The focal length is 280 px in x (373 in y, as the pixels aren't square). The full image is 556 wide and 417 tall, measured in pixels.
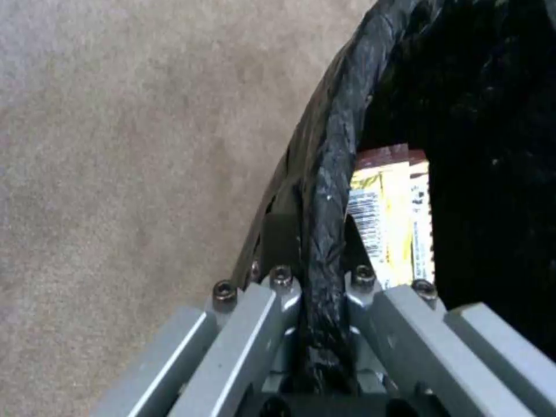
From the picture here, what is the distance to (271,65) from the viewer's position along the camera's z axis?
38.8 centimetres

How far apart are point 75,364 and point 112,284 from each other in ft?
0.20

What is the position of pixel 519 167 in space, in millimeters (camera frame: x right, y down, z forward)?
(164, -20, 190)

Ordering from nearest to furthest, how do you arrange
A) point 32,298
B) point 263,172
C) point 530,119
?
point 530,119
point 32,298
point 263,172

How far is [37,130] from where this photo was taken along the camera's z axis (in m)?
0.28

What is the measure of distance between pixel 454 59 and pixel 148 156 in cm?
28.8

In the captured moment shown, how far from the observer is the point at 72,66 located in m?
0.30

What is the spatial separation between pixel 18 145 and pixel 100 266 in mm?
116

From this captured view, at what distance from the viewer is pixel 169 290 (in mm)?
299

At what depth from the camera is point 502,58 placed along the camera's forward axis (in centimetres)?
16.4

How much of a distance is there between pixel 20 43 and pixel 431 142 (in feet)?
1.29

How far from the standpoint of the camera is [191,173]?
326 millimetres

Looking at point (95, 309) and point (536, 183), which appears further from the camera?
point (95, 309)

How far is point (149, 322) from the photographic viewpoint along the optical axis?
0.29m

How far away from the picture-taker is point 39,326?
255 millimetres

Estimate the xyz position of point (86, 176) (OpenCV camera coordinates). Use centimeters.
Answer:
(-19.6, -2.4, 28.6)

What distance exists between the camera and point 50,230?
269 mm

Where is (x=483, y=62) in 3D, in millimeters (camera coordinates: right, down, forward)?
(123, -65, 168)

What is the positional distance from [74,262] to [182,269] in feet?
0.33

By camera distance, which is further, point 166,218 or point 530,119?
point 166,218

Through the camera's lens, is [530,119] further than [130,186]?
No

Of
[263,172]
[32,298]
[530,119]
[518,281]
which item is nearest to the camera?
[530,119]

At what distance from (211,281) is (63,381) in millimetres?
148
